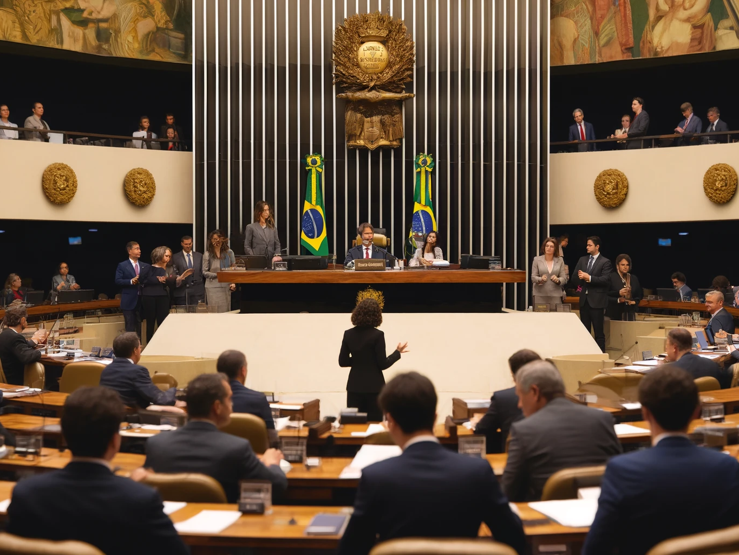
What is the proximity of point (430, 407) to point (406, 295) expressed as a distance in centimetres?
668

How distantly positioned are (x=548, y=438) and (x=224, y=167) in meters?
11.3

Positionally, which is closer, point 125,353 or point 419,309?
point 125,353

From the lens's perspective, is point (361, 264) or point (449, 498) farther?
point (361, 264)

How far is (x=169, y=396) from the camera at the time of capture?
18.2ft

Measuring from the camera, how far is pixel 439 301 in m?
9.41

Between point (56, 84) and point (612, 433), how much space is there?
14.8 metres

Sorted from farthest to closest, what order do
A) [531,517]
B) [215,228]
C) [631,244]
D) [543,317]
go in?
[631,244] → [215,228] → [543,317] → [531,517]

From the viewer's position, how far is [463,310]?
9.44 metres

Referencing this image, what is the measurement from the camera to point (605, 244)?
1654cm

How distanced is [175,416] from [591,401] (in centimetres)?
244

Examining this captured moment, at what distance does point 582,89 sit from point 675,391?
15015 millimetres

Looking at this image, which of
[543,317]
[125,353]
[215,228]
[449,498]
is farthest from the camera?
[215,228]

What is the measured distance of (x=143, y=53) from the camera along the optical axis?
563 inches

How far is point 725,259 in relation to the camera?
50.9 feet

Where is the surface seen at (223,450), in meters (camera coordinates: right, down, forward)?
(-0.56, 0.66, 3.28)

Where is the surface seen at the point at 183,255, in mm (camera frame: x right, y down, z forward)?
(-2416, -292, 11146)

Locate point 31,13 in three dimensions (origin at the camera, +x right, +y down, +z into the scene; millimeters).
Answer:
(-5327, -4155, 13496)

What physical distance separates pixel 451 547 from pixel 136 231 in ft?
50.5

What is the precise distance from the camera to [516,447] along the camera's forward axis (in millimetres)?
3319

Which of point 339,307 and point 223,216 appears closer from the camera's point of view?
point 339,307

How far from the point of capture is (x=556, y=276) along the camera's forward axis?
412 inches

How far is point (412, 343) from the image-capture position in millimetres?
8569
